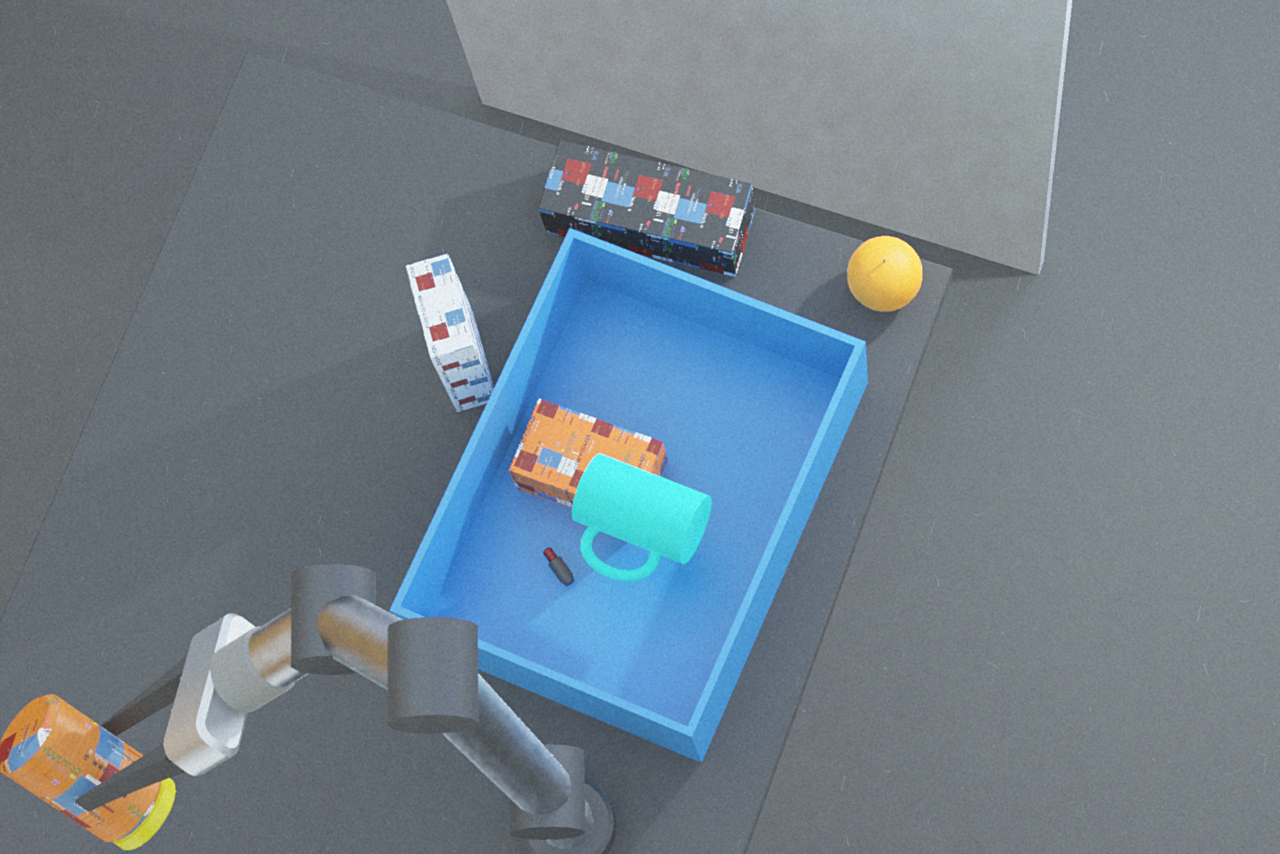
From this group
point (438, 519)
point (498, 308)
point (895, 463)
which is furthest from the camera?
point (895, 463)

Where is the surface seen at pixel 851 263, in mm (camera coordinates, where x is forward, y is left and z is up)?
(2835, -202, 156)

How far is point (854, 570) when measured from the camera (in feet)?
12.182

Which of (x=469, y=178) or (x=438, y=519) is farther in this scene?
(x=469, y=178)

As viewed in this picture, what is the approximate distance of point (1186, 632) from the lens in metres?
3.652

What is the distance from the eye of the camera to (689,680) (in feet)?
9.104

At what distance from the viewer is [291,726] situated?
2799 mm

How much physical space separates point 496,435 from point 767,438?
26.0cm

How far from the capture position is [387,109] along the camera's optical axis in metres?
2.981

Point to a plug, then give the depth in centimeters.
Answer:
[559,567], 280.4 centimeters

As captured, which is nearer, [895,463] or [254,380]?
[254,380]

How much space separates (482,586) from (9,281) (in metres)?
1.353

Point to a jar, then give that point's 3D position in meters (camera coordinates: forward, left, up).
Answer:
(77, 765), at (2.386, 0.451, -0.272)

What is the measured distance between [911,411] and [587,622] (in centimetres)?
106.4

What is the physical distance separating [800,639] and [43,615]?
28.60 inches

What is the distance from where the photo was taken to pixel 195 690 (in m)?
2.321

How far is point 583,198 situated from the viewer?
2862 mm

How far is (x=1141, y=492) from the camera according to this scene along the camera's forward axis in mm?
3710

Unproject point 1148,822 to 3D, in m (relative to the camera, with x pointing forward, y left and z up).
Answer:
(3.586, -0.613, -0.477)
